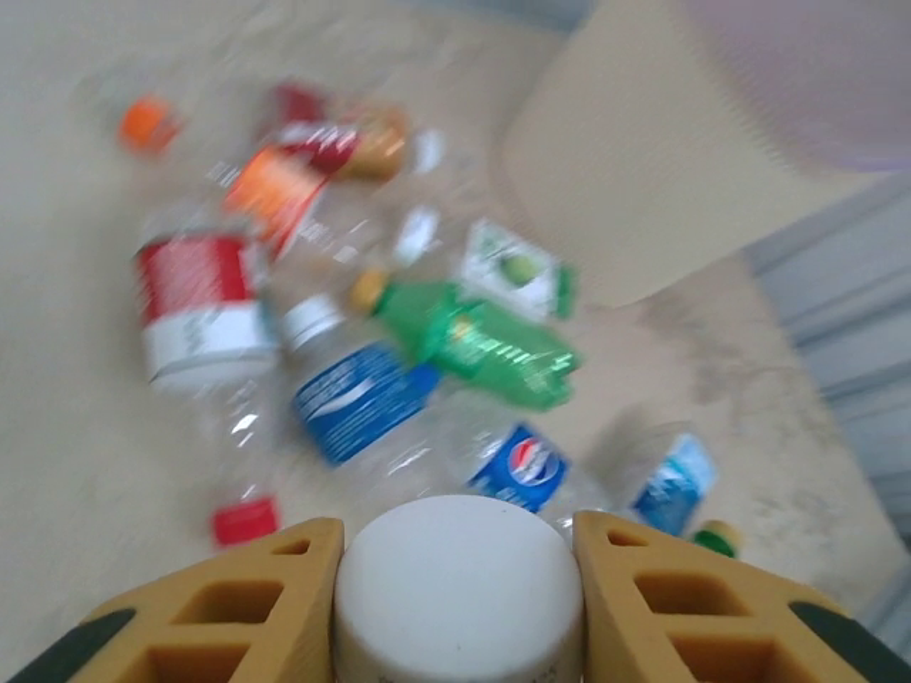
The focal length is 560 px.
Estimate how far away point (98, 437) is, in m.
0.279
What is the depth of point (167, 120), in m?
0.327
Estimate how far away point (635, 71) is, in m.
0.374
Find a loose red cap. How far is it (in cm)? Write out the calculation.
Pixel: (245, 520)
Edge pixels: (212, 532), (276, 510)
Size in pixels = sqrt((276 - 212)^2 + (532 - 510)^2) = 68 px
True size: about 3.1 cm
Distance = focal length * true size / size in pixels = 560 * 3.1 / 68 = 25.5 cm
